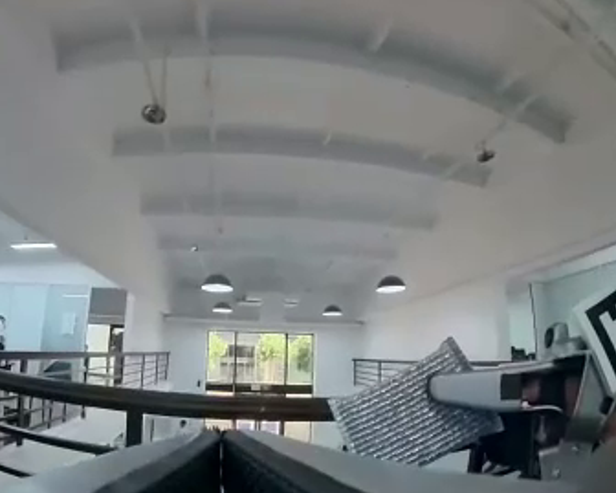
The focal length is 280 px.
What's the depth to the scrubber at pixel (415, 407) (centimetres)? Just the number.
22.8
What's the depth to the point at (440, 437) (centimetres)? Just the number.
20.9
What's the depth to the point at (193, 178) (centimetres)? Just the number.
410.5
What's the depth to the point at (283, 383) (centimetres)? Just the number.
643.1
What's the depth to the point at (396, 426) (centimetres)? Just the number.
22.5
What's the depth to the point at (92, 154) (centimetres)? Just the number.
268.0
